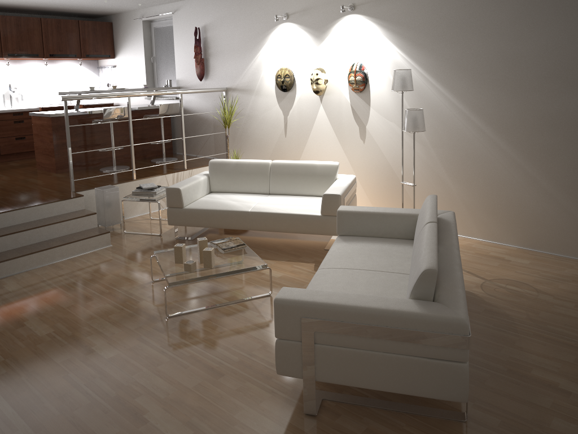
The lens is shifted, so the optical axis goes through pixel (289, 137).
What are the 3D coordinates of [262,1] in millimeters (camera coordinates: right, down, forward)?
(-344, -1741, 6342)

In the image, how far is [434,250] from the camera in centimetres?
251

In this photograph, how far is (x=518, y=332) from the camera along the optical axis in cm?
310

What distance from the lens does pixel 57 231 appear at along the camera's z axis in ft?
15.8

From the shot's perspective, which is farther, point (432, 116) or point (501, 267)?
point (432, 116)

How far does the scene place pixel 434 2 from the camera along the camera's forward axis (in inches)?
190

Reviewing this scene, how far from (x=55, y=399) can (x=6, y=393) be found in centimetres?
30

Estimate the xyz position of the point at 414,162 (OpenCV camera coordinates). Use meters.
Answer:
(1.15, 0.23, 4.53)

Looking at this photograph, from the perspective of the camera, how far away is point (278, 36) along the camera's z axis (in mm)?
6224

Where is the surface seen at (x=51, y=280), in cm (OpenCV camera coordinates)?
(-200, 119, 416)

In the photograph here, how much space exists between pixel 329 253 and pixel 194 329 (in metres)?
1.05

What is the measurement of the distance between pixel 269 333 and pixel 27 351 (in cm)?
150

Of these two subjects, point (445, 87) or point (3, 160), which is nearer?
point (445, 87)

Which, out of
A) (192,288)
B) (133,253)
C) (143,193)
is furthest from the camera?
(143,193)

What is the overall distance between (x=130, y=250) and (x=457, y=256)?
323 centimetres

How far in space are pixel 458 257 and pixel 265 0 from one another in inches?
175

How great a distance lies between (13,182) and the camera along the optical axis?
6.04 m

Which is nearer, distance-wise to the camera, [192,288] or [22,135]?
[192,288]

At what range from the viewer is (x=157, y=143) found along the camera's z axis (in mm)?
7193

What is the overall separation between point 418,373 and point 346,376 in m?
0.33

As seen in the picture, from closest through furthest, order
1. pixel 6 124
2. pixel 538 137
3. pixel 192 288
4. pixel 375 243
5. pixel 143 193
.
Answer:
pixel 375 243
pixel 192 288
pixel 538 137
pixel 143 193
pixel 6 124

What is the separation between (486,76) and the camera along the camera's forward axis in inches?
180

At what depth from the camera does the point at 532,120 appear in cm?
436
